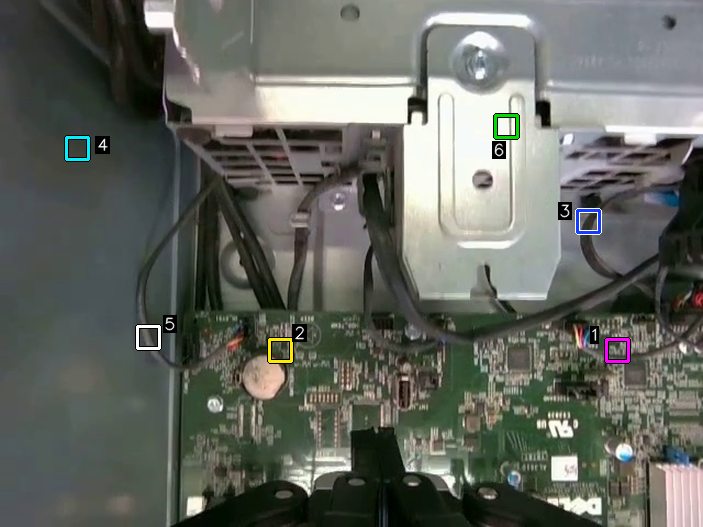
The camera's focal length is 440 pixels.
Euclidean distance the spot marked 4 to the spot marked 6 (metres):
0.128
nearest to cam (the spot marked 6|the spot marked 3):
spot marked 6
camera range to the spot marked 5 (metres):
0.170
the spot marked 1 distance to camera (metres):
0.212
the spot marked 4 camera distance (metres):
0.126
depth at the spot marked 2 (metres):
0.209
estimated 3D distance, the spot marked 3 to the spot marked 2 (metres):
0.157
